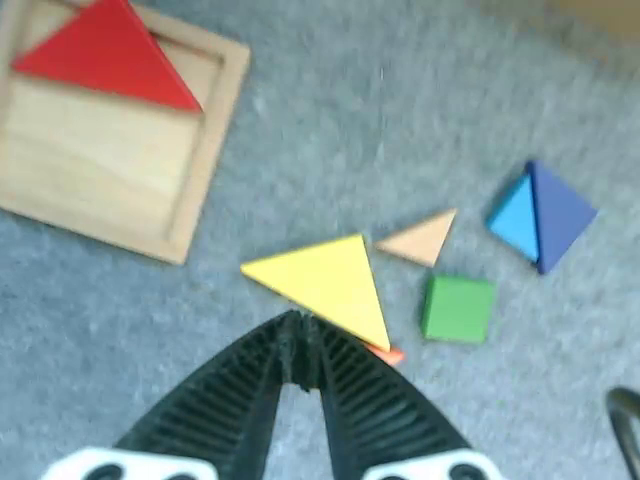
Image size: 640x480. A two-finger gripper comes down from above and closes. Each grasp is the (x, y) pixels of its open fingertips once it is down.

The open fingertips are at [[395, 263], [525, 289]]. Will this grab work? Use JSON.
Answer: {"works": false, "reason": "blocked"}

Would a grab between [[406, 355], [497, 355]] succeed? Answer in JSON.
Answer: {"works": false, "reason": "misses"}

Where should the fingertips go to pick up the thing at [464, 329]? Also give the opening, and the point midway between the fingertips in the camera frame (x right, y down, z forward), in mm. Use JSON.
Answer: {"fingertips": [[404, 299], [504, 311]], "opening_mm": 58, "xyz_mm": [70, 37, 258]}

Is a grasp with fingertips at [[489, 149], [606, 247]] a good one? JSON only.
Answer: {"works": true}

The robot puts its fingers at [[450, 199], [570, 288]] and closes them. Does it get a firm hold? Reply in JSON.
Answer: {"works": false, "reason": "blocked"}

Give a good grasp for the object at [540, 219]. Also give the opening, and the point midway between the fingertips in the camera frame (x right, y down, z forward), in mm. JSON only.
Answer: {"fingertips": [[489, 181], [579, 253]], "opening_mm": 67, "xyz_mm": [113, -12, 252]}

